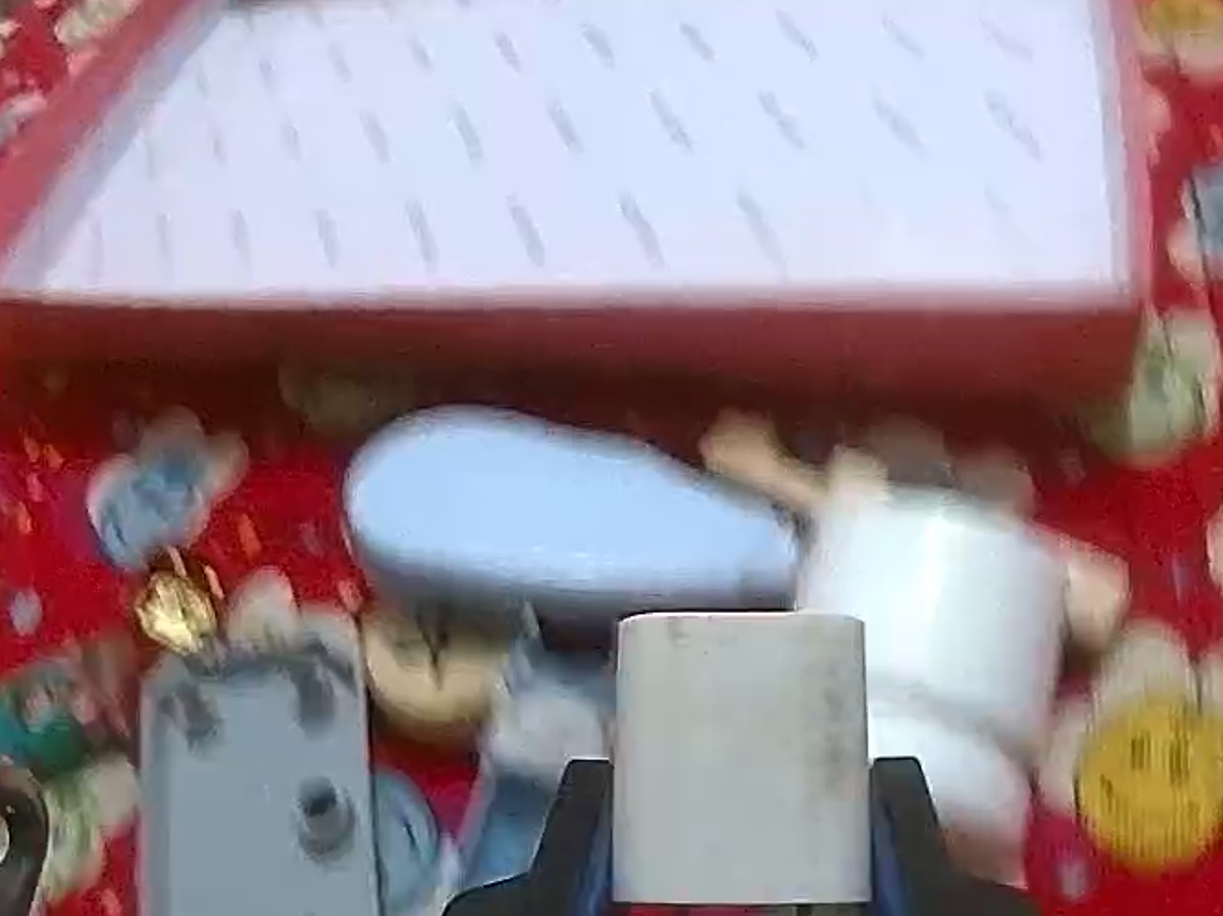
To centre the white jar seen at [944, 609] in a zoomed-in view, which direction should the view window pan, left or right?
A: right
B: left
A: right
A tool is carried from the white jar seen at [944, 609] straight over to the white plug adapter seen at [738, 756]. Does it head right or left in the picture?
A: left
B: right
A: left
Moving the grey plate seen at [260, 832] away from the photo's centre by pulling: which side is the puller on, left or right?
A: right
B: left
B: left
